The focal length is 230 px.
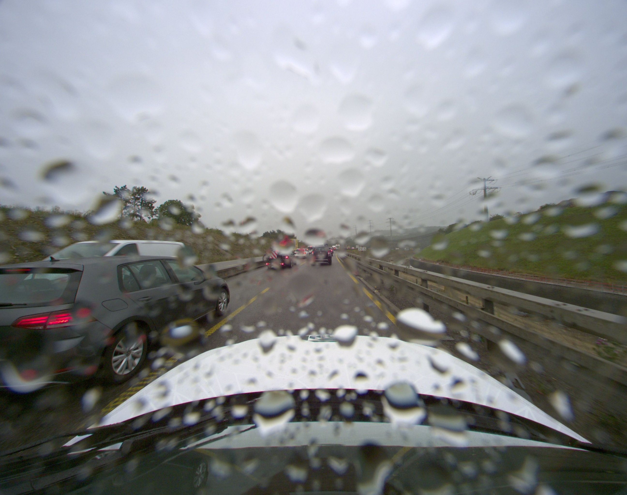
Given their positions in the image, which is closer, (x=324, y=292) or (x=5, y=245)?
(x=324, y=292)

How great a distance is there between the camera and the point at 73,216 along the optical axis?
83.8 feet

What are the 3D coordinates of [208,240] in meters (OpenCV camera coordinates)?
(-21.89, -1.14, 47.11)

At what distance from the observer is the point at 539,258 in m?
57.5

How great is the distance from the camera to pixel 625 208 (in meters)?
54.8

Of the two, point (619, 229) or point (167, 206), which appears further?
point (167, 206)

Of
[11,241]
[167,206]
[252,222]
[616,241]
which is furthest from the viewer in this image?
[167,206]

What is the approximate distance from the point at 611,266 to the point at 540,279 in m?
11.3

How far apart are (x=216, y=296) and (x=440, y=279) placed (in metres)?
4.54

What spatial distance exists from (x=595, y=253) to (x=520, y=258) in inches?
681

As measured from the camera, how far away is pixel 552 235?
63.2 metres

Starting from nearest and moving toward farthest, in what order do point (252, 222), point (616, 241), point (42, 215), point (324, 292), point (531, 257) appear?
point (324, 292) → point (252, 222) → point (42, 215) → point (616, 241) → point (531, 257)

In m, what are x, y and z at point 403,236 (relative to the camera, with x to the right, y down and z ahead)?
(5.63, -0.61, 15.37)

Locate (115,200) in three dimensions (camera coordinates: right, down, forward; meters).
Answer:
(-45.37, -10.20, 52.70)

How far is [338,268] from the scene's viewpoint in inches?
636

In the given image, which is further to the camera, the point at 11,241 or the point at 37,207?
the point at 37,207

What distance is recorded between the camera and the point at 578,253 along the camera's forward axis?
49.5 m

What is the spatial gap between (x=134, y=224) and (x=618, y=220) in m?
96.4

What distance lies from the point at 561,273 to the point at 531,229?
42.0 m

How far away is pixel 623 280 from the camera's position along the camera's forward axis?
36289 mm

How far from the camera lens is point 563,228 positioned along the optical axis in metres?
66.3

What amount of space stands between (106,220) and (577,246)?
86775 mm

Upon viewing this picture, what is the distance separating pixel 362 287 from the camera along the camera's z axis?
851cm
